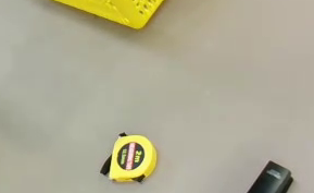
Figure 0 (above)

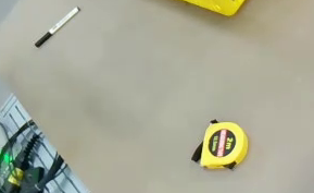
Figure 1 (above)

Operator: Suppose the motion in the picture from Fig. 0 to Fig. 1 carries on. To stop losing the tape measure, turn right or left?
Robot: Right.
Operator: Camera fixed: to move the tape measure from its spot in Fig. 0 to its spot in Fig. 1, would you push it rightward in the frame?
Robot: Yes.
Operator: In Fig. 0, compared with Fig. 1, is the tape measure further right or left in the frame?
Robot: Left.
